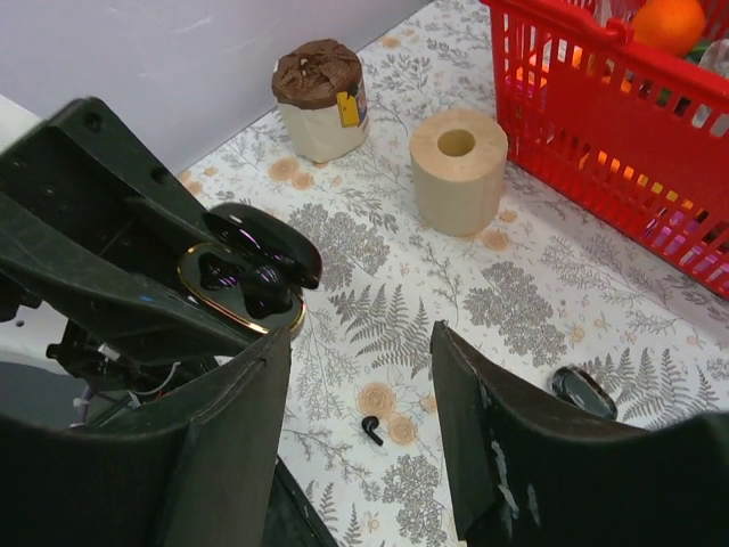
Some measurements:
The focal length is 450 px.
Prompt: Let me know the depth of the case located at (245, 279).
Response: 16.8 cm.

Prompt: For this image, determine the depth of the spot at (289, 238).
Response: 16.9 cm.

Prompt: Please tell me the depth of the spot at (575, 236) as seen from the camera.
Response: 52.8 cm.

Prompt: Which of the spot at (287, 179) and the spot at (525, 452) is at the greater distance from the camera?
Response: The spot at (287, 179).

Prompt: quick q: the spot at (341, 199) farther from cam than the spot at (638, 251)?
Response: Yes.

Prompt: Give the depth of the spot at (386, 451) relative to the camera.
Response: 45.3 cm.

